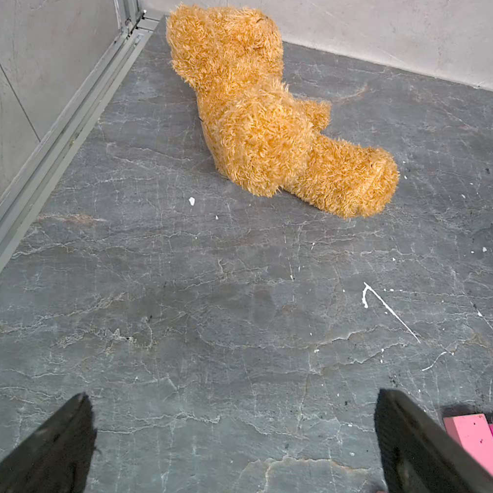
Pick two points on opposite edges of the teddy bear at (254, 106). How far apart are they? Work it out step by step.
Physical size ≈ 23.9 cm
Opposite edges: (172, 12), (351, 216)
Size in pixels = √((351 − 172)² + (216 − 12)²) = 271 px
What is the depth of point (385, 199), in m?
0.309
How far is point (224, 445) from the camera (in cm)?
25.4
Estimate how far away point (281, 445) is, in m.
0.257
